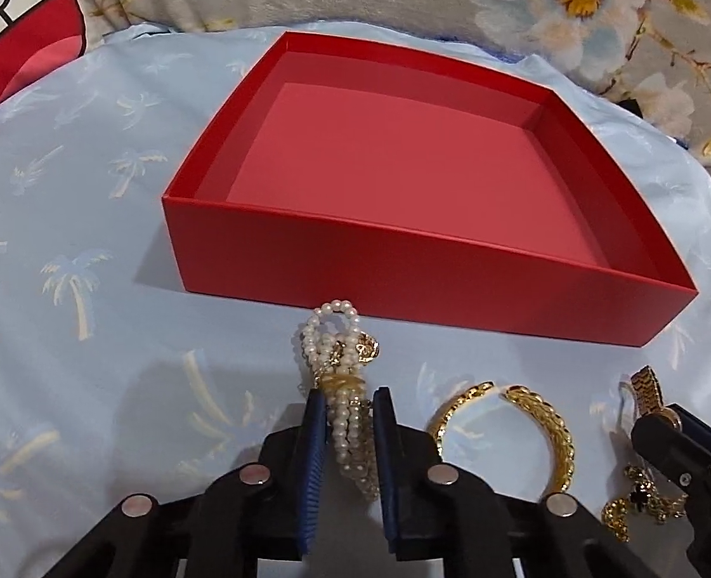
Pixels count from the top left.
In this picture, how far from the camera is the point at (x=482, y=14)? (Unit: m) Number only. 0.362
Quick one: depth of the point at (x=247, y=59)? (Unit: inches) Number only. 12.1
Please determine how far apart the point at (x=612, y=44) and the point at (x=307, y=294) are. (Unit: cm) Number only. 50.9
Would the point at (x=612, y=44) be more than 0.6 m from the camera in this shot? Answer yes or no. no
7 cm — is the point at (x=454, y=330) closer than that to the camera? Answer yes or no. no
